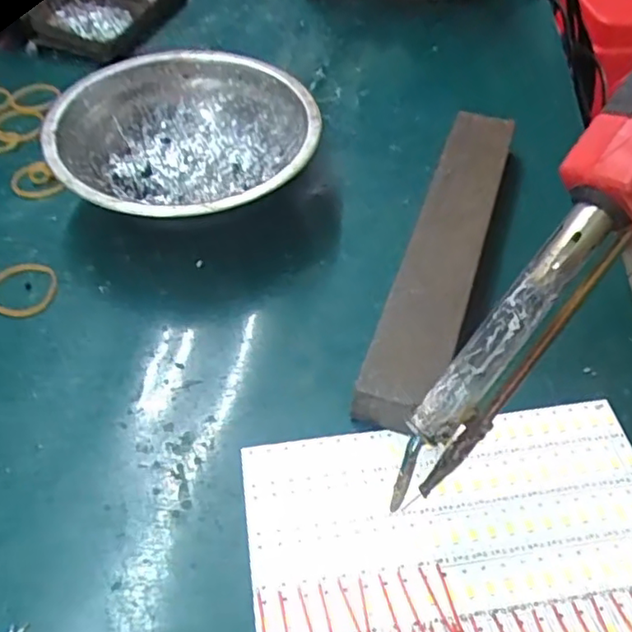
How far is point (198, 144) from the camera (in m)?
0.288
